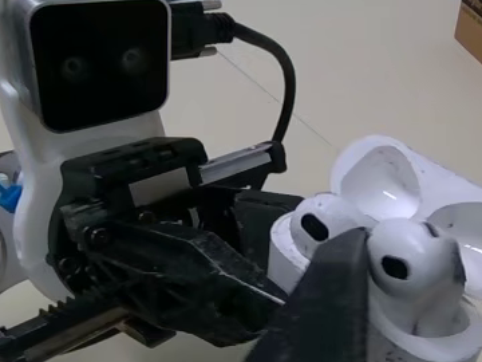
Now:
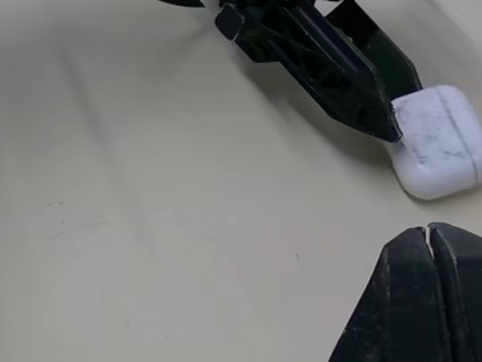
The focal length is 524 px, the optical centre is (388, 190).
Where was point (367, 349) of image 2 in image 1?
on the gripper
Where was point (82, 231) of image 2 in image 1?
out of view
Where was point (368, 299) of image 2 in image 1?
on the gripper
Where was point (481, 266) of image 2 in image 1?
on the gripper
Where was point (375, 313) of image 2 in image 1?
on the gripper
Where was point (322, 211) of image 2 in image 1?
out of view
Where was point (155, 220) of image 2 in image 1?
out of view
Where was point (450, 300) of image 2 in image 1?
on the gripper
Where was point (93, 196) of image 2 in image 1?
out of view
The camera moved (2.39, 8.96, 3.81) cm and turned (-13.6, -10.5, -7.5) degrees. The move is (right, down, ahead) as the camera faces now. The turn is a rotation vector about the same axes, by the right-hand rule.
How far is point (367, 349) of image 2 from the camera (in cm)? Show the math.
Match in image 1: it moves with the camera, so can't triangulate
Depth ≈ 6.6 cm
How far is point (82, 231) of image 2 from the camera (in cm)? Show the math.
Match in image 1: out of view, so can't triangulate
Depth ≈ 25.2 cm
